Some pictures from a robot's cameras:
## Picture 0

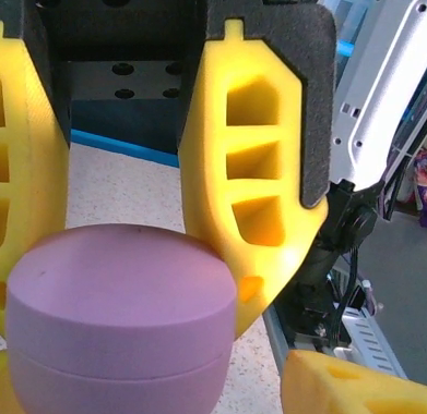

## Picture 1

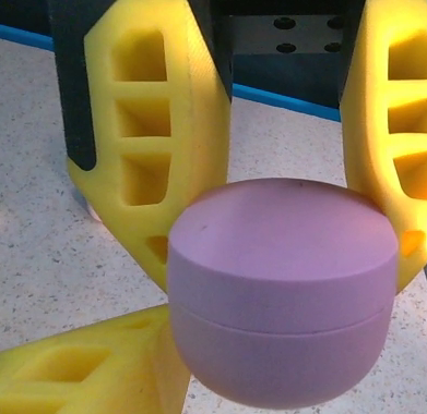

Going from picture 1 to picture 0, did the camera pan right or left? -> right
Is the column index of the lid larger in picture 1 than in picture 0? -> yes
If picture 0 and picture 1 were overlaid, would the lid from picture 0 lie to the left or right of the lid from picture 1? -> left
